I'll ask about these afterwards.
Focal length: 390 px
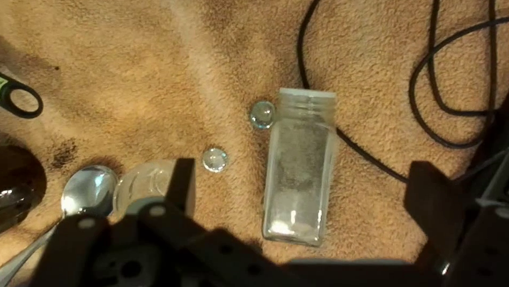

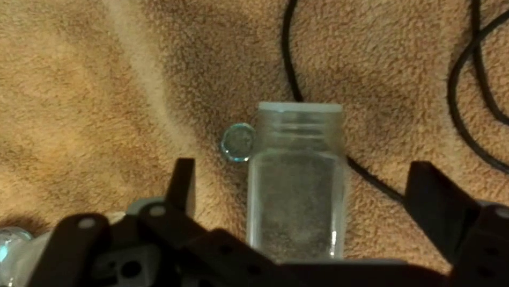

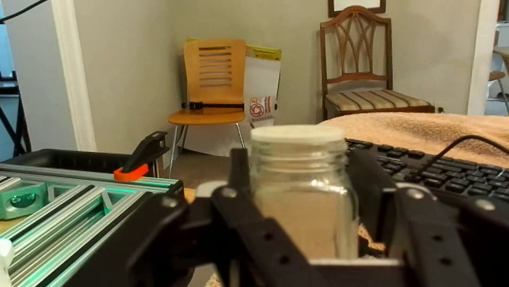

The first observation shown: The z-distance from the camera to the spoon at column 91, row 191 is 30 centimetres.
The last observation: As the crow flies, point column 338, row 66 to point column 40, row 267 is 224 centimetres.
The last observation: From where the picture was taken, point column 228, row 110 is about 235 centimetres away.
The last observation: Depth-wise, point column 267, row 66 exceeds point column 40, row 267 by 210 centimetres.
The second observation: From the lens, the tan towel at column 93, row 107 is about 21 centimetres away.
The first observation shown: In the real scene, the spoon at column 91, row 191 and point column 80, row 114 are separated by 6 centimetres, point to point.
